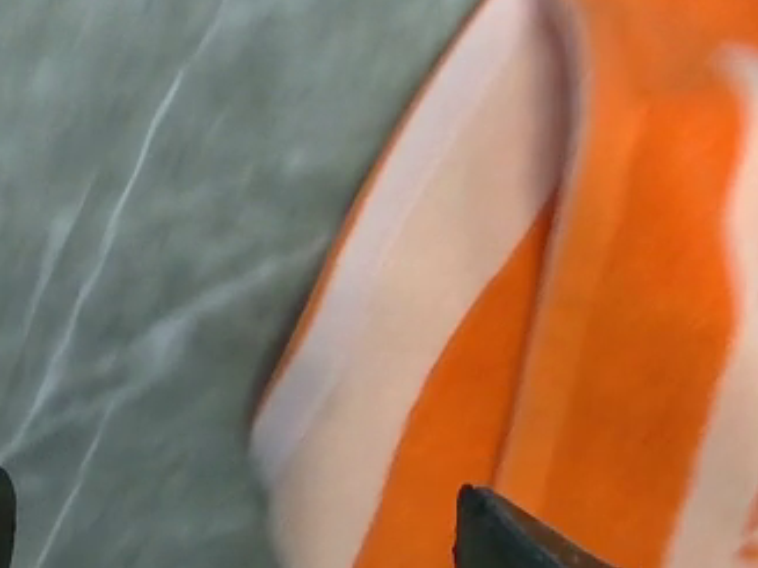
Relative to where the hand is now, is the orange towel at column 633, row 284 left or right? right
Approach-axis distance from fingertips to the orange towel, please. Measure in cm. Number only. 10.9
